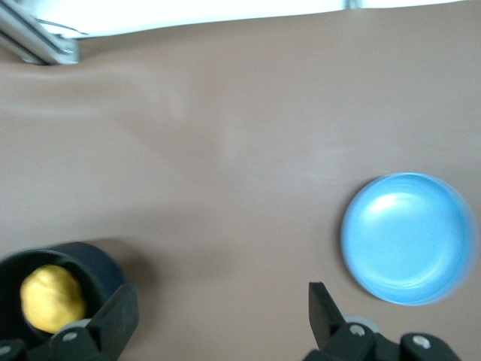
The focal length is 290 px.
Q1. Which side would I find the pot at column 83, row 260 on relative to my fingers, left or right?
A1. left

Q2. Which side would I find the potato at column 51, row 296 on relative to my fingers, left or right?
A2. left

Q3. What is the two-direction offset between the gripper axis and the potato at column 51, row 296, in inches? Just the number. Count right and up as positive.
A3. -9.2, -4.4

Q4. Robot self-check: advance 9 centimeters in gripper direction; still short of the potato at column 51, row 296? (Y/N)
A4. Y.

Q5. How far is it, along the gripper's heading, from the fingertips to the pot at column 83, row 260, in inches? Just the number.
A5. 8.1

